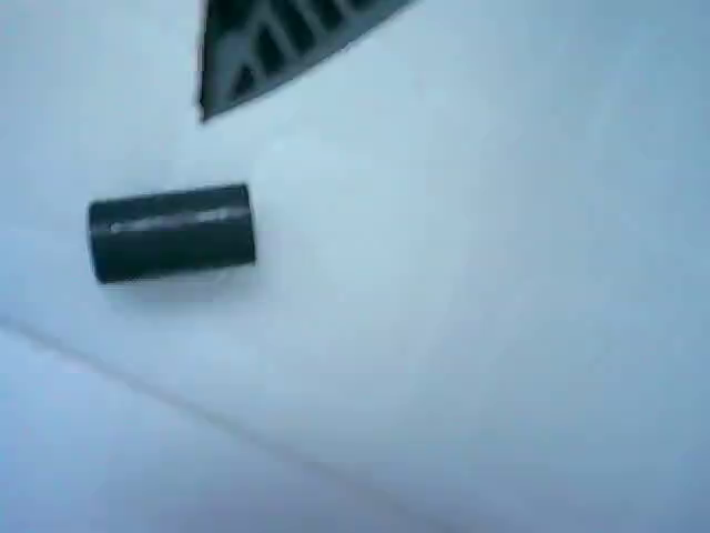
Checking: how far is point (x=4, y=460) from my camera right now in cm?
Roughly 24.3 centimeters
